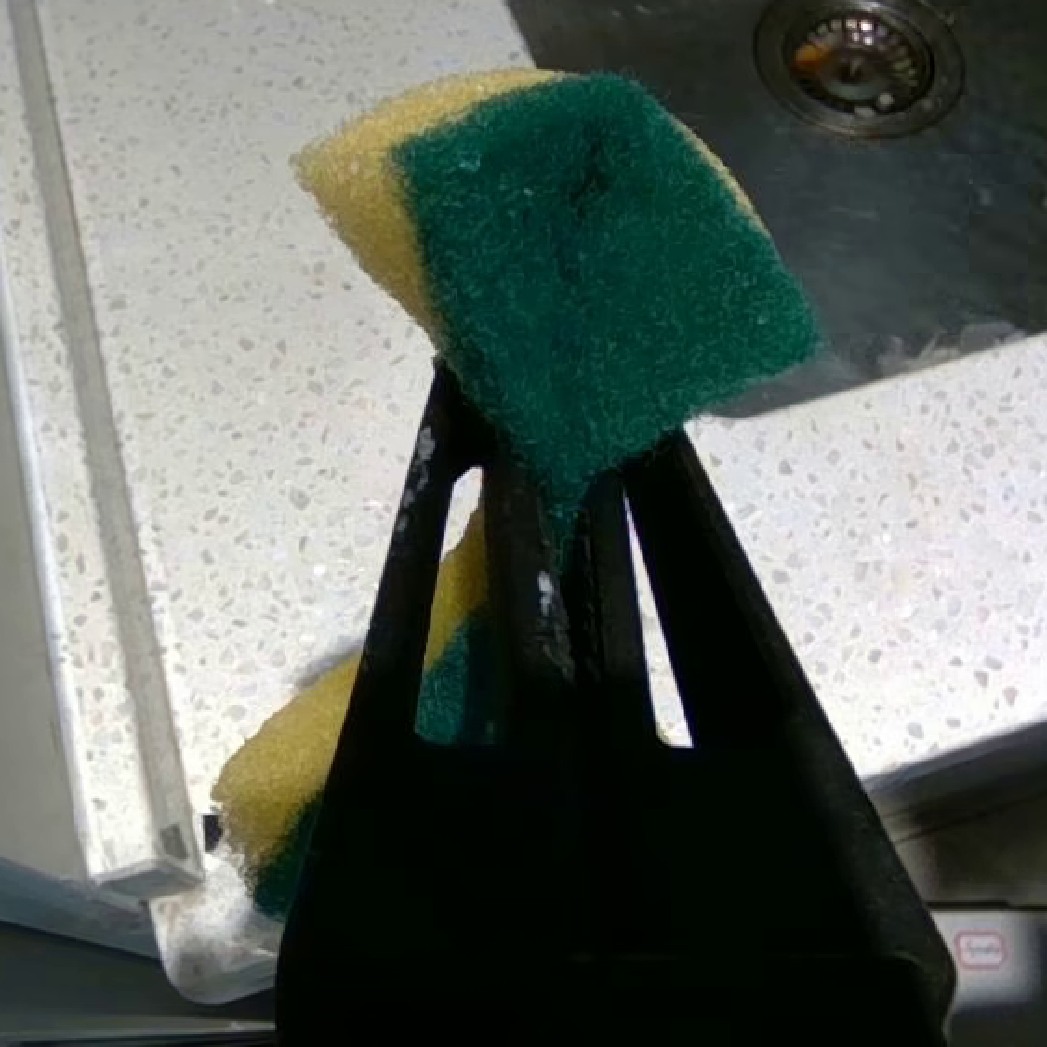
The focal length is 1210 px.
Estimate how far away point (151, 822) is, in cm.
25.9
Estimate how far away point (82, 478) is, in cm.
28.1
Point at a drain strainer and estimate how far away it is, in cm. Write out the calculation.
Location: (858, 56)
Edge pixels: (755, 58), (960, 58)
Size in the image = 960 - 755 = 205 px
Real size ≈ 11.4 cm
Distance from the camera = focal length * real size / size in the image = 1210 * 11.4 / 205 = 67.3 cm
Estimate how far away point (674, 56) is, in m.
0.674
